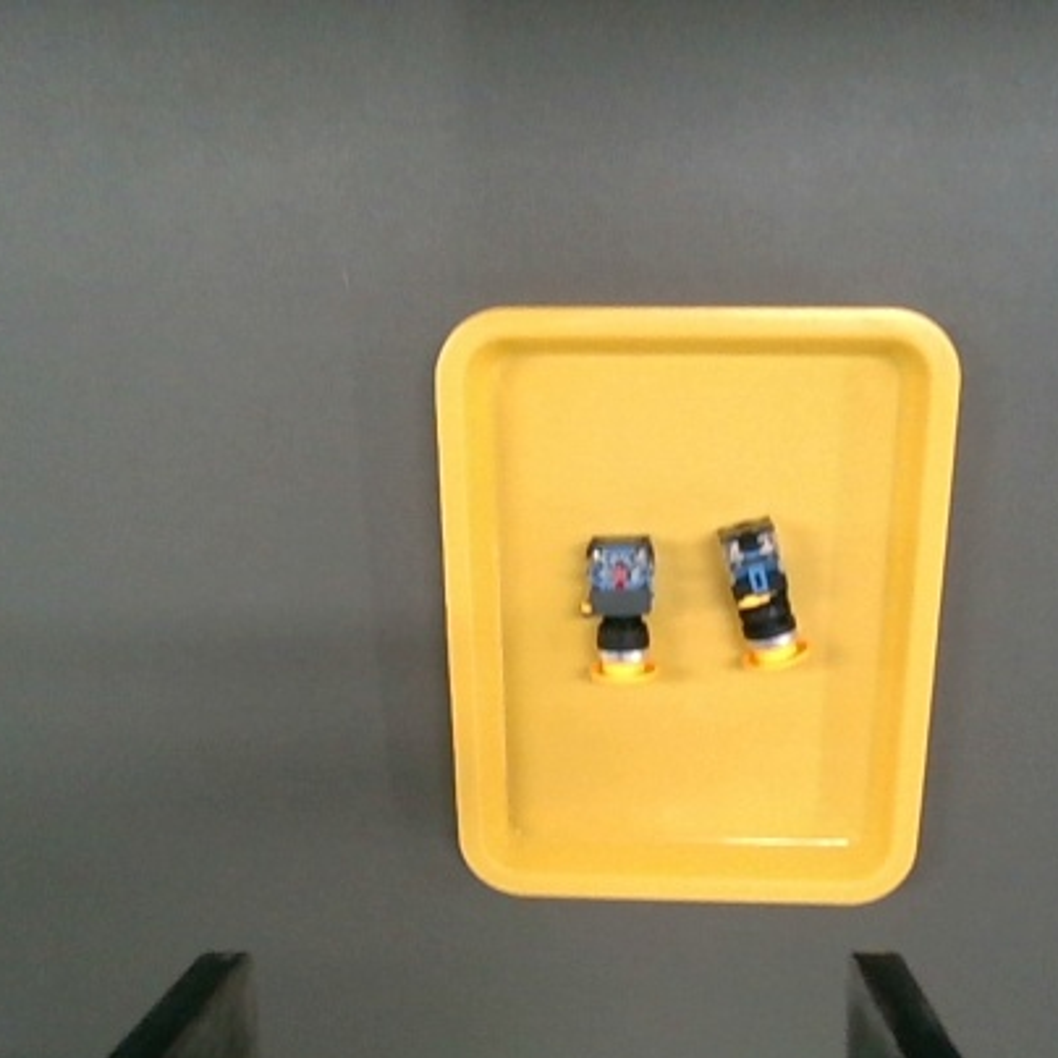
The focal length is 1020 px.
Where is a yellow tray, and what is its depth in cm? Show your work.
Location: (716, 779)
Endpoints: (697, 310), (697, 899)
Size in the image = 899 - 310 = 589 px
Actual size ≈ 33.6 cm
Depth = focal length · actual size / size in the image = 1020 · 33.6 / 589 = 58.2 cm
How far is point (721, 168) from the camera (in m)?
0.509
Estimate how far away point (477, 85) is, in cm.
50.6
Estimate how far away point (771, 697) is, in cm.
58.9
